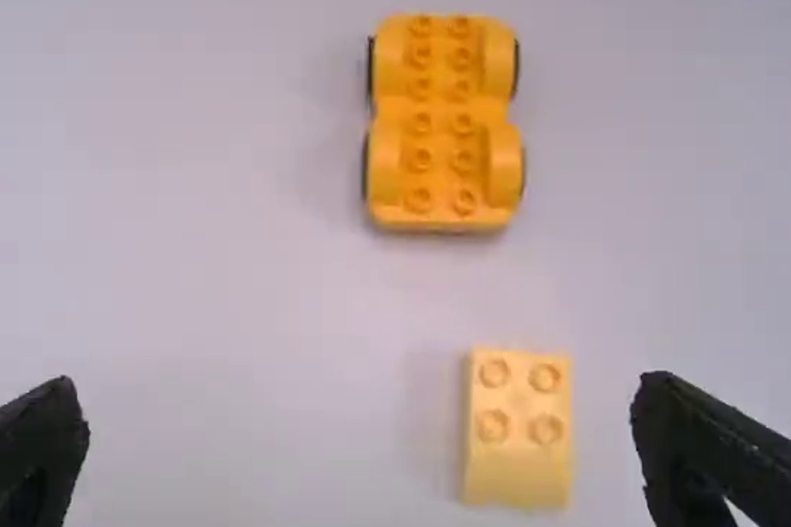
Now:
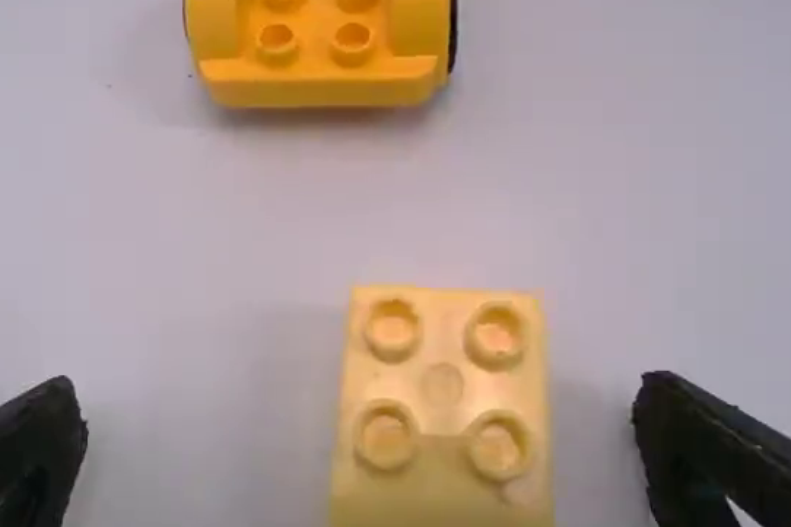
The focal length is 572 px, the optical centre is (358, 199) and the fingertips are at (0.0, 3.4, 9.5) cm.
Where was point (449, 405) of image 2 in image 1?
[523, 410]
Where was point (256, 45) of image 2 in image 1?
[410, 201]
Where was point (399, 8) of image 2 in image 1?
[493, 181]
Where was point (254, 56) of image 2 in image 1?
[408, 207]
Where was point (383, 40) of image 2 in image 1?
[481, 196]
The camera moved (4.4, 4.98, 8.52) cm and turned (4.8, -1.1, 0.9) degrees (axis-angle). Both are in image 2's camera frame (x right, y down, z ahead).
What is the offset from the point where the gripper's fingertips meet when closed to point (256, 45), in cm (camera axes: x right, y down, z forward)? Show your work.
Match in image 1: (410, 201)
Lens distortion: small
With the camera's turn undone = (410, 201) rotated by (-4.8, 1.1, -0.9) degrees = (422, 248)
Shift in y = 248 - 45 = 203 px
Pixels from centre = 248 - 199 = 49 px
Depth = (focal length * move down - pixels from centre * move ahead) / shift = (572 * 4.98 - 49 * 8.52) / 203 = (2848.56 - 417.48) / 203 = 2431.08 / 203 = 12.0 cm
Right of the camera = (x - centre x) * depth / focal length = (256 - 358) * 12.0 / 572 = -2.1 cm
Down from the camera = (y - centre y) * depth / focal length = (45 - 199) * 12.0 / 572 = -3.2 cm
Offset = (right, down, depth) - fingertips = (-2.1, -3.2, 12.0) - (0.0, 3.4, 9.5) = (-2.1, -6.6, 2.5) cm
Would closing now pinch that exact spot? no
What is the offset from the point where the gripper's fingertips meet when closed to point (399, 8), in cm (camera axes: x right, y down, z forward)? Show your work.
Match in image 1: (493, 181)
Lens distortion: small
With the camera's turn undone = (493, 181) rotated by (-4.8, 1.1, -0.9) degrees = (505, 227)
Shift in y = 227 - 8 = 219 px
Pixels from centre = 227 - 199 = 28 px
Depth = (focal length * move down - pixels from centre * move ahead) / shift = (572 * 4.98 - 28 * 8.52) / 219 = (2848.56 - 238.56) / 219 = 2610 / 219 = 11.9 cm
Right of the camera = (x - centre x) * depth / focal length = (399 - 358) * 11.9 / 572 = 0.9 cm
Down from the camera = (y - centre y) * depth / focal length = (8 - 199) * 11.9 / 572 = -4.0 cm
Offset = (right, down, depth) - fingertips = (0.9, -4.0, 11.9) - (0.0, 3.4, 9.5) = (0.9, -7.4, 2.4) cm
Would closing now pinch that exact spot? no
